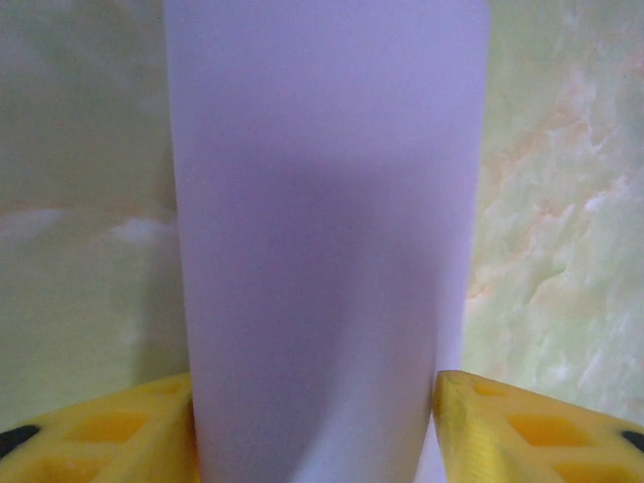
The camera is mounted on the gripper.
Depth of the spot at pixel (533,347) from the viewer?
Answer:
7 inches
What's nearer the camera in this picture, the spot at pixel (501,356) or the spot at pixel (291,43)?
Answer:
the spot at pixel (291,43)
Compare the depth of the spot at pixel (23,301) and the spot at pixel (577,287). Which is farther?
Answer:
the spot at pixel (577,287)
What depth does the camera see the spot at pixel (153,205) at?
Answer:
3 inches
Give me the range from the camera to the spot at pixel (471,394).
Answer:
3 inches
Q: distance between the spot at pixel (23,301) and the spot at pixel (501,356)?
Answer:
6 inches
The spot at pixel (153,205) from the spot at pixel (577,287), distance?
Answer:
7 inches
